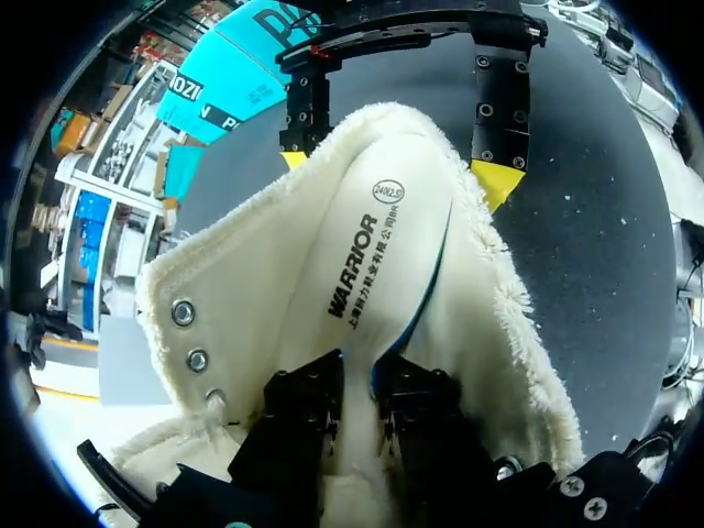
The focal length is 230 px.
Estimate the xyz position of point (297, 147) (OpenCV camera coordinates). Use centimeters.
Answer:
(-3.2, -6.5, 10.8)

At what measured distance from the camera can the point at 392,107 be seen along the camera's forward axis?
0.09 m

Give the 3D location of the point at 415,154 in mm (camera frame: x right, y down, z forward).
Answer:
(27, -55, 98)

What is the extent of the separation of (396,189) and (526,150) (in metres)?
0.06

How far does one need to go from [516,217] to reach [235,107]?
384mm

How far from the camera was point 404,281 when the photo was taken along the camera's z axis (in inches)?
3.85

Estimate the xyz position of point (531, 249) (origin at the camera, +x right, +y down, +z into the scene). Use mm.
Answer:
(87, -11, 92)

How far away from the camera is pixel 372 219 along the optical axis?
0.332 feet

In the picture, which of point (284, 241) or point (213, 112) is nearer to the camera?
point (284, 241)

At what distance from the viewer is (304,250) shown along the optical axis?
10.4 centimetres

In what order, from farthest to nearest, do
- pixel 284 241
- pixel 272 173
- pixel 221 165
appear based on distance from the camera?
1. pixel 221 165
2. pixel 272 173
3. pixel 284 241

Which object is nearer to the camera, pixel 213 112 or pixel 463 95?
pixel 463 95

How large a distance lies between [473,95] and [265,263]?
177 millimetres

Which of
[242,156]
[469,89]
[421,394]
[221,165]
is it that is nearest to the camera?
[421,394]

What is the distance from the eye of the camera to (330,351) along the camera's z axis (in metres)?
0.10

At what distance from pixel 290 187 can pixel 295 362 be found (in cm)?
7.9

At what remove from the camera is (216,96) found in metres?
0.22

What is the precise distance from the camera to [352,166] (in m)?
0.10

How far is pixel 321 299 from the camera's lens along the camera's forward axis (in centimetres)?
10.6

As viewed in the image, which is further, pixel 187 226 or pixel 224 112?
pixel 187 226

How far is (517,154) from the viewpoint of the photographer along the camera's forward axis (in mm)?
59

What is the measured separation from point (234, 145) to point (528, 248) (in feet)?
1.25

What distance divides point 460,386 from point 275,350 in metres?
0.08
